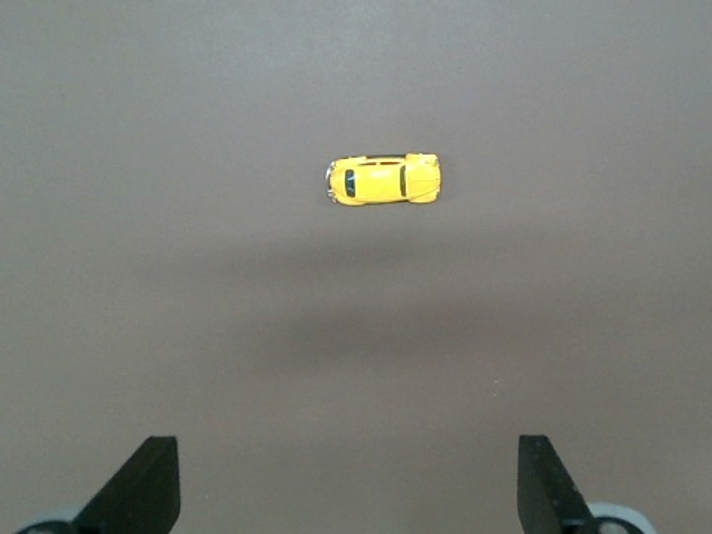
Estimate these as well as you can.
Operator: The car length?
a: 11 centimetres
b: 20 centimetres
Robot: a
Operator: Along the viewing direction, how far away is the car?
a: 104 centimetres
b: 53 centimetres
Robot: b
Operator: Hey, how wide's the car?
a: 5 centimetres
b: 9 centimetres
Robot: a
